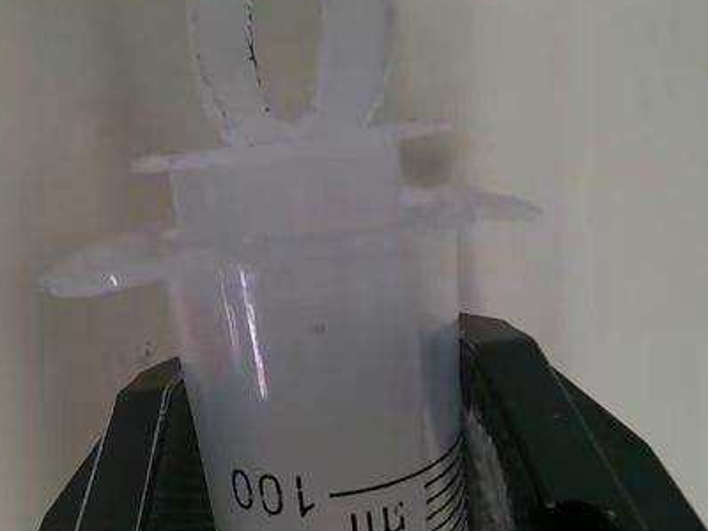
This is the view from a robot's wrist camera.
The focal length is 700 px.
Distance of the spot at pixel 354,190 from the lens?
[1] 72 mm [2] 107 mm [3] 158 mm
1
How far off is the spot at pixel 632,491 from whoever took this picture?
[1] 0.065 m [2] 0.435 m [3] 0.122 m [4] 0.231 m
1
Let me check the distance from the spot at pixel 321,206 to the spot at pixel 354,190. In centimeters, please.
0.4 cm.
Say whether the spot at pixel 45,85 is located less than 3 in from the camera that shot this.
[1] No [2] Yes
1
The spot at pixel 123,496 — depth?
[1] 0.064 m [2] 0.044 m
1
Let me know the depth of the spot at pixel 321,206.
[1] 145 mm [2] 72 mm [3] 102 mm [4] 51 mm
2
